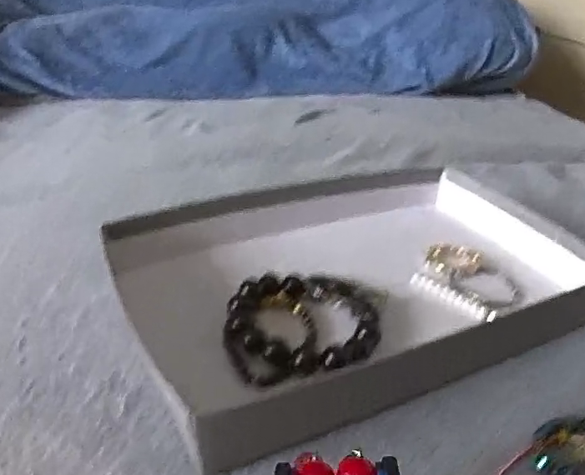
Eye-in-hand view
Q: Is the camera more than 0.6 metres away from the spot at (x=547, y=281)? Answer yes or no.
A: No.
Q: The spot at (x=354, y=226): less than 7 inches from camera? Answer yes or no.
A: No.
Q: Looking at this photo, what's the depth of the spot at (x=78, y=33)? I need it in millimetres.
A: ~923 millimetres.
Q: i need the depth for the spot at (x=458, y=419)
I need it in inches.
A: ~8.7 inches.
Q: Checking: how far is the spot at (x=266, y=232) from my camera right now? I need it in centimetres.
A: ~38.0 centimetres.
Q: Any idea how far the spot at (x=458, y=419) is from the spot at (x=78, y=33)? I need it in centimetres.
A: ~100.8 centimetres.
